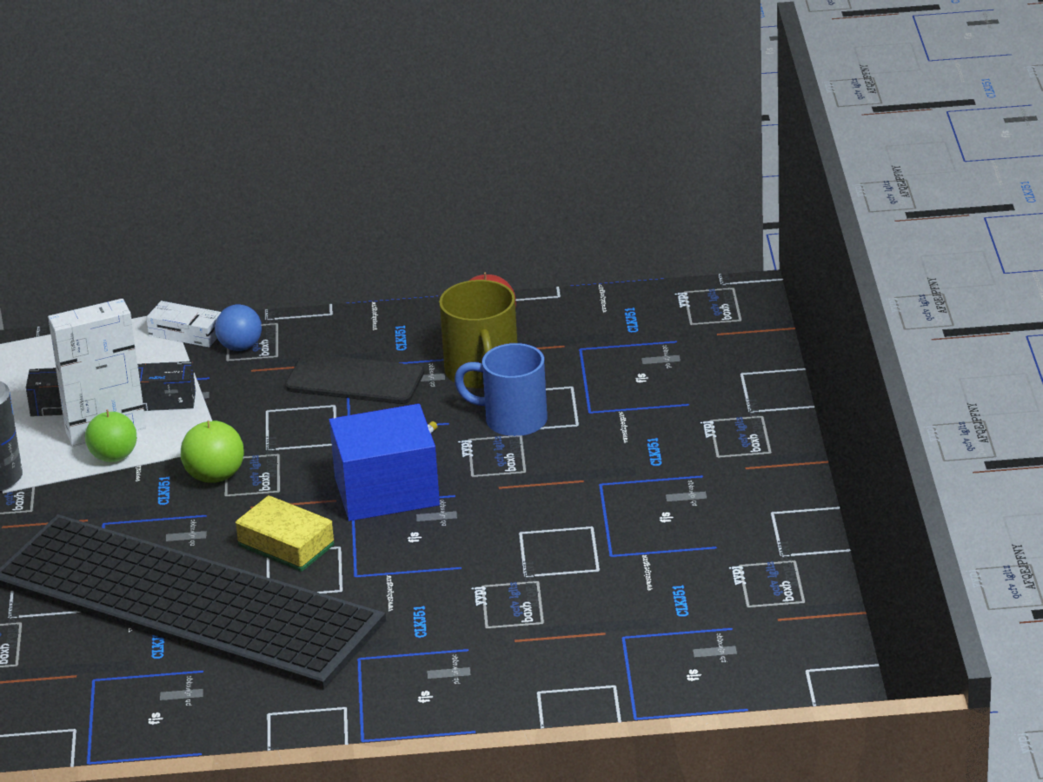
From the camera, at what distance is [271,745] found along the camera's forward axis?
3458 mm

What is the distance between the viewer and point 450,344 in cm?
397.3

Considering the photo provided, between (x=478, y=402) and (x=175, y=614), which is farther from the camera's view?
(x=478, y=402)

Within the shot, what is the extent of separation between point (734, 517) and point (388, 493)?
0.39 m

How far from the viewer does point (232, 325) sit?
13.278 ft

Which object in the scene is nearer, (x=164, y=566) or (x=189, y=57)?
(x=164, y=566)

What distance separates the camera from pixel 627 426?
390.9 cm

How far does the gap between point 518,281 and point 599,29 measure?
0.40 meters

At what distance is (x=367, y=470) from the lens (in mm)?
3746

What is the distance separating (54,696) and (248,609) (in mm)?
232

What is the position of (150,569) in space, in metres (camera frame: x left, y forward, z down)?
(0.411, 3.698, 0.198)

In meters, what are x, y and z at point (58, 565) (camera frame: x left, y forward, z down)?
(0.515, 3.712, 0.194)

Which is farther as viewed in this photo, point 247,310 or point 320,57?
point 320,57

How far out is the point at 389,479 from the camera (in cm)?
376.0

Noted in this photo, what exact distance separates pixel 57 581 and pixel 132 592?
8.9 centimetres

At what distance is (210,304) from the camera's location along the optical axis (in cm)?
454.9

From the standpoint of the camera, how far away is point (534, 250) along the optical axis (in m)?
4.54
